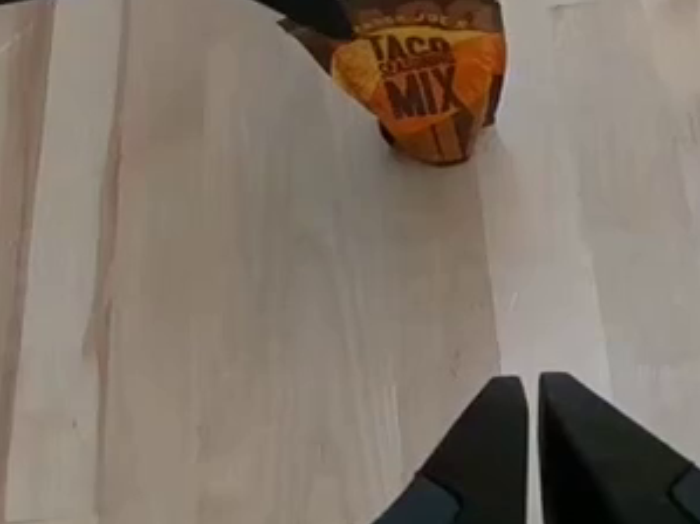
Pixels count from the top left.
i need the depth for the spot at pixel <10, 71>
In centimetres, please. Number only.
46
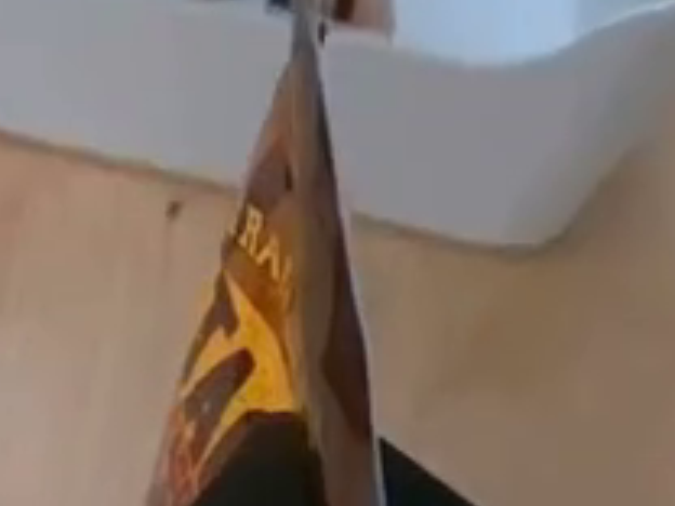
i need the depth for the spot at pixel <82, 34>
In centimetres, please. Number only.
22
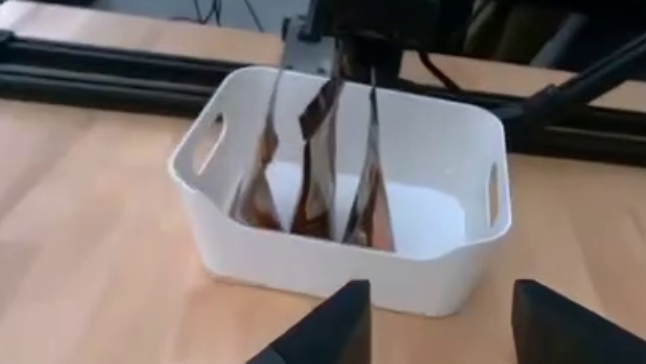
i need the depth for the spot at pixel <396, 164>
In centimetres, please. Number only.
41
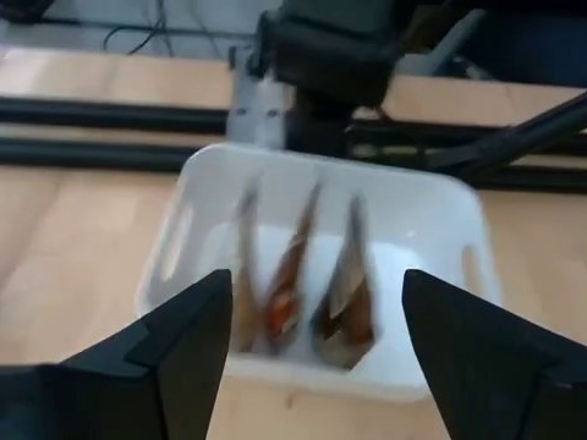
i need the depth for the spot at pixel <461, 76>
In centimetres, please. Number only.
120
